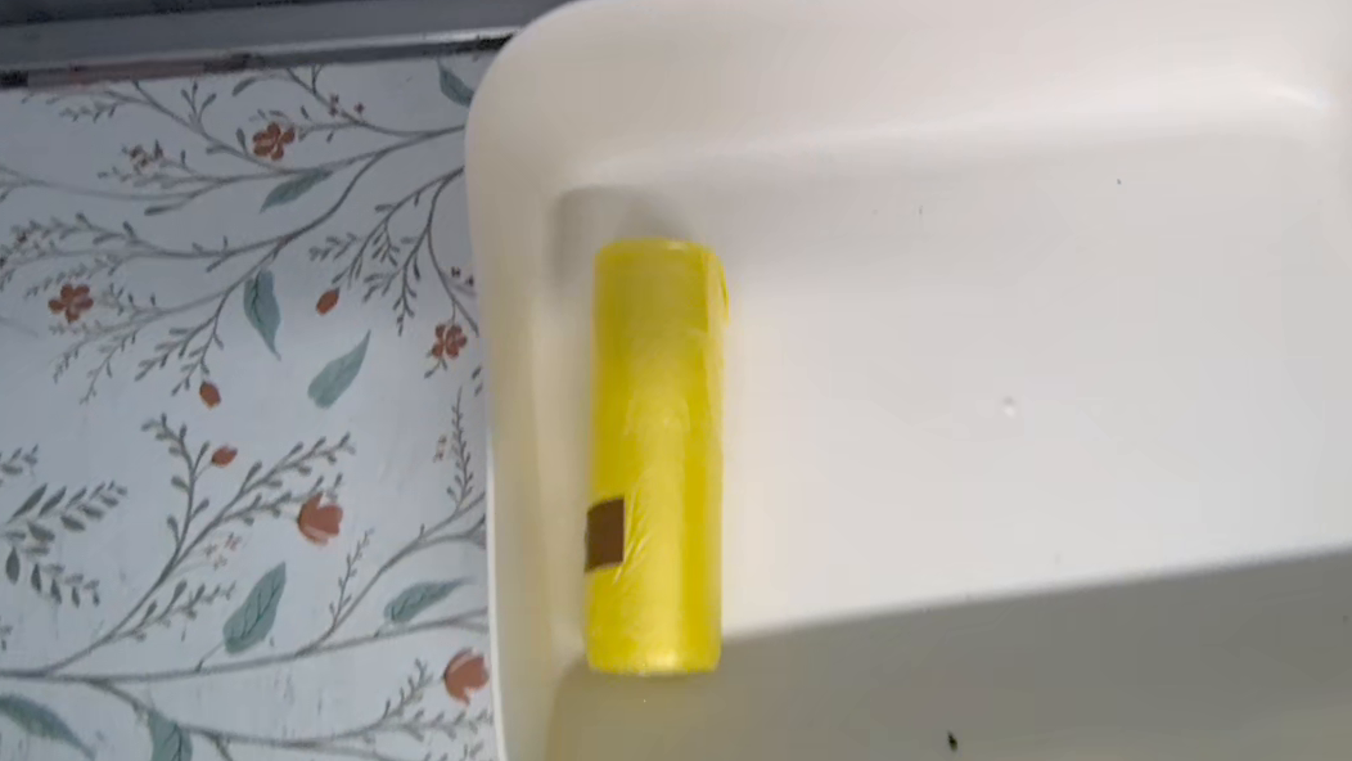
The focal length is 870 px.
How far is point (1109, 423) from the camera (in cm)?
31.9
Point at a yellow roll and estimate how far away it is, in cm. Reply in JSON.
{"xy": [649, 514], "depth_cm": 26.3}
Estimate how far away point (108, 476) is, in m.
0.308
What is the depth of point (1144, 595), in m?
0.302
